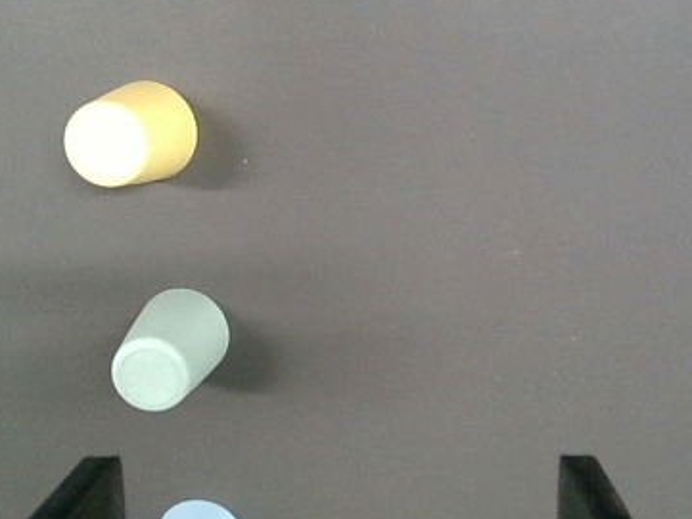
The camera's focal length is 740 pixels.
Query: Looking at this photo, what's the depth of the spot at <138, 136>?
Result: 489 mm.
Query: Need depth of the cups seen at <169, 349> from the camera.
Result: 530 mm.
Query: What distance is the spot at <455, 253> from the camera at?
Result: 583 mm.
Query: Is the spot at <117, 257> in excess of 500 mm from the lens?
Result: Yes.
